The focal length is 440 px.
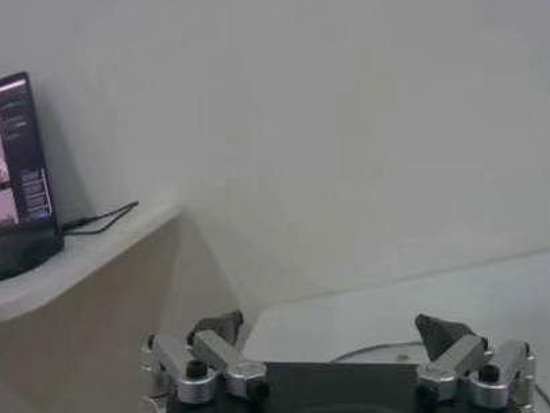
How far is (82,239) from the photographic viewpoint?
609 millimetres

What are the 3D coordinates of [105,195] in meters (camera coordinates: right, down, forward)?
(-0.278, -0.019, 0.760)

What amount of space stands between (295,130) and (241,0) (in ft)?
0.64

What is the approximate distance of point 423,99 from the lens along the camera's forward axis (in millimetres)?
602

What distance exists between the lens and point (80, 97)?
0.73 meters

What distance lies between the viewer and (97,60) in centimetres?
70.8

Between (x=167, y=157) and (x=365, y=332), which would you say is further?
(x=167, y=157)

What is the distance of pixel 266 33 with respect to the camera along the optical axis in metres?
0.64

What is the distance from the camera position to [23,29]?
72.6 cm

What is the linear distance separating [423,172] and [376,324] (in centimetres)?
22.6

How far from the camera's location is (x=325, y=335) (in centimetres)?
58.8

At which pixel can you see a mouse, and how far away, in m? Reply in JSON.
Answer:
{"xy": [15, 254], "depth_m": 0.507}

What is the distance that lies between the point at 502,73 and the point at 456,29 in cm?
8.6

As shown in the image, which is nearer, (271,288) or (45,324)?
(271,288)

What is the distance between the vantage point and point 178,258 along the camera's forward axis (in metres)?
0.76

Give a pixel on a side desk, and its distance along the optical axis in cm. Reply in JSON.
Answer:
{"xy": [55, 271], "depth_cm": 47.3}

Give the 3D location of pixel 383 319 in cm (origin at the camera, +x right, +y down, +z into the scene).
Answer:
(14.5, 14.9, 57.6)

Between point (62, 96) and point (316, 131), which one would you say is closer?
point (316, 131)

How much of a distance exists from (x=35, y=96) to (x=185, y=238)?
33.1cm
